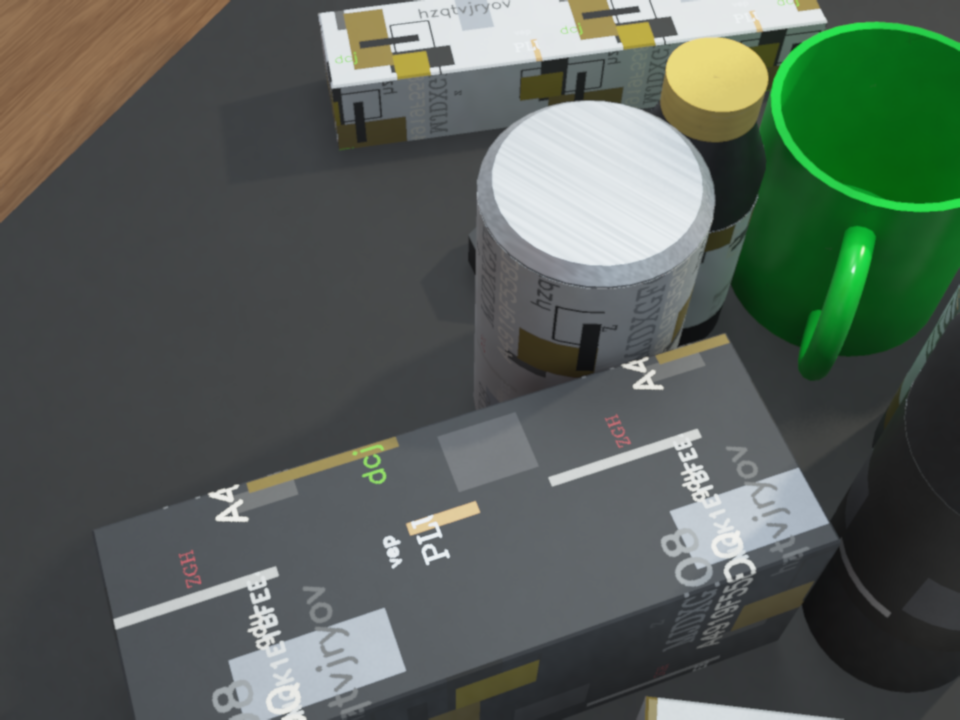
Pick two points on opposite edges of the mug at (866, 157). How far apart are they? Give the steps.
True span ≈ 12.5 cm
Edge pixels: (825, 375), (892, 23)
Apparent span = sqrt((892 - 825)^2 + (375 - 23)^2) = 358 px
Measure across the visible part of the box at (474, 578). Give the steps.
True span ≈ 18.7 cm
Edge pixels: (126, 687), (803, 476)
Apparent span = sqrt((803 - 126)^2 + (687 - 476)^2) = 709 px
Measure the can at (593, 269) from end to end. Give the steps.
True span ≈ 7.8 cm
Edge pixels: (592, 373), (597, 101)
Apparent span = sqrt((597 - 592)^2 + (373 - 101)^2) = 272 px
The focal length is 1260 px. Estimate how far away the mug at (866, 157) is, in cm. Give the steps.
Distance = focal length * true span / apparent span = 1260 * 12.5 / 358 = 44.0 cm
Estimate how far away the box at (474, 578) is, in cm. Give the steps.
Distance = focal length * true span / apparent span = 1260 * 18.7 / 709 = 33.2 cm
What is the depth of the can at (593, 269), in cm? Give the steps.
Distance = focal length * true span / apparent span = 1260 * 7.8 / 272 = 36.1 cm
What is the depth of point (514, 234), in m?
0.338
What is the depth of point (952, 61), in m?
0.430
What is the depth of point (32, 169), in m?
1.388
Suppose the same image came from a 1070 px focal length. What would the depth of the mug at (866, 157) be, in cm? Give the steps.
Distance = focal length * true span / apparent span = 1070 * 12.5 / 358 = 37.4 cm
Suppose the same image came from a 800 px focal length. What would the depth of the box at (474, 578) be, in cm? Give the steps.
Distance = focal length * true span / apparent span = 800 * 18.7 / 709 = 21.1 cm
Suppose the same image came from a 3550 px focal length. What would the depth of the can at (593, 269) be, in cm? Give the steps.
Distance = focal length * true span / apparent span = 3550 * 7.8 / 272 = 101.8 cm
